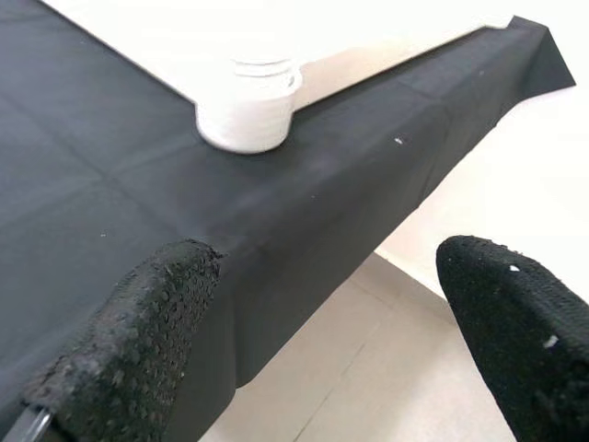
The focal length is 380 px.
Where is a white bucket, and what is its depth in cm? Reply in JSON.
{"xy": [244, 112], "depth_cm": 19.7}
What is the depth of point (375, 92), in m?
0.306
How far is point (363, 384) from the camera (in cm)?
82.9
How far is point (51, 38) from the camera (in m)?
0.272
